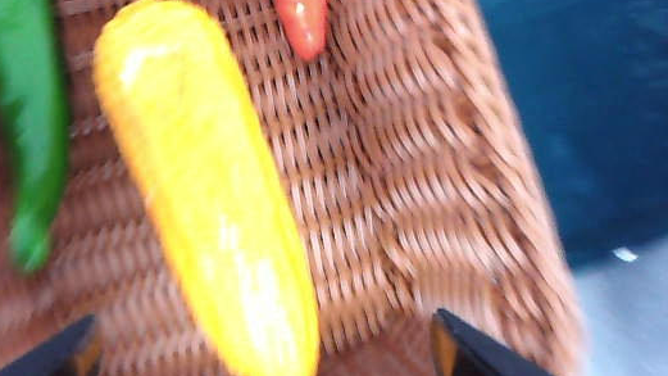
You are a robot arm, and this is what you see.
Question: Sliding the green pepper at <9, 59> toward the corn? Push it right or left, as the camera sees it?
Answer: right

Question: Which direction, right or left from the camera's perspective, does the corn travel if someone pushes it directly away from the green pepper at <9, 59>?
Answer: right

